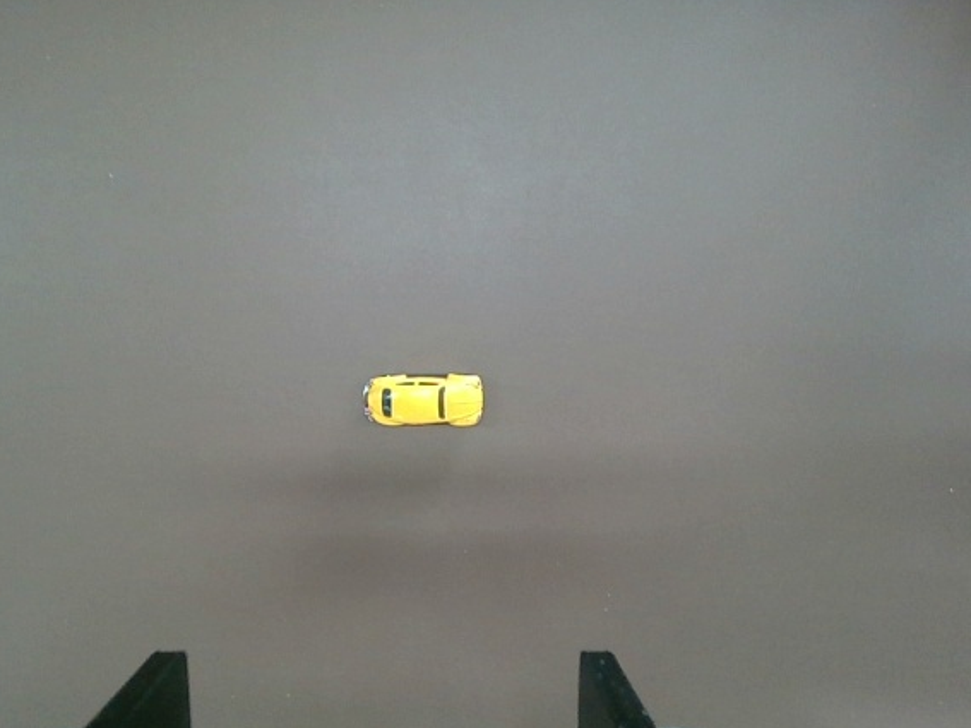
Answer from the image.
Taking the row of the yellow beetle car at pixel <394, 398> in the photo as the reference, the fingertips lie below it.
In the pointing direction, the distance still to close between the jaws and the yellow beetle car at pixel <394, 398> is 44.2 centimetres.
